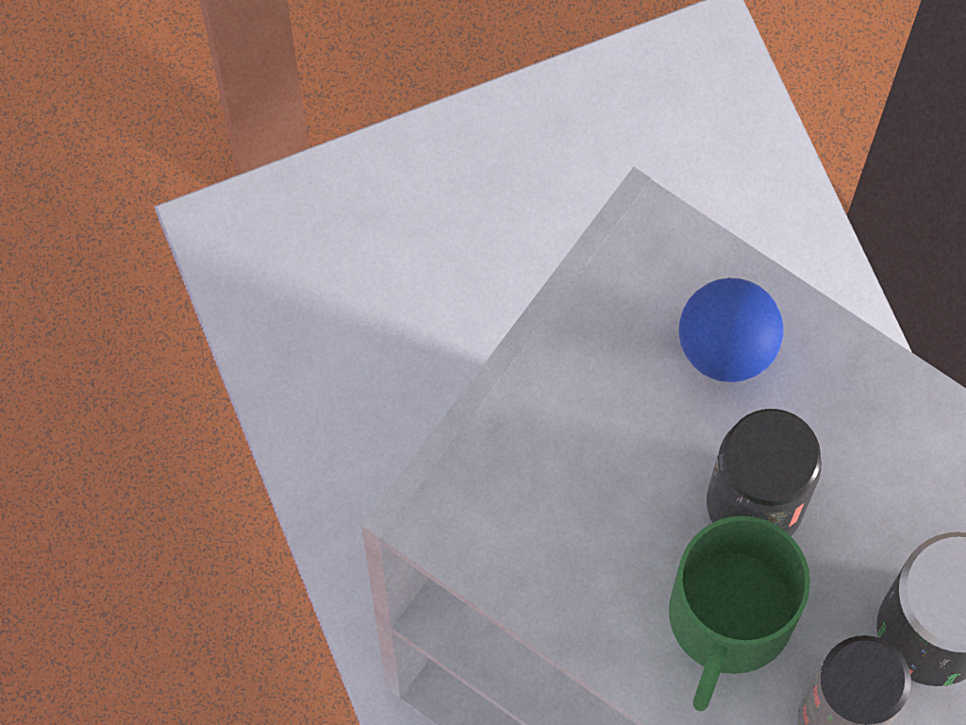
the ball width: 0.06m.
the jar at pixel (766,469) span across: 0.06m.
direct distance the ball at pixel (731,329)–the mug at pixel (737,598): 0.17m.
the jar at pixel (766,469) to the can at pixel (857,684) straight line: 0.14m.
camera range to the jar at pixel (766,469): 1.72m.
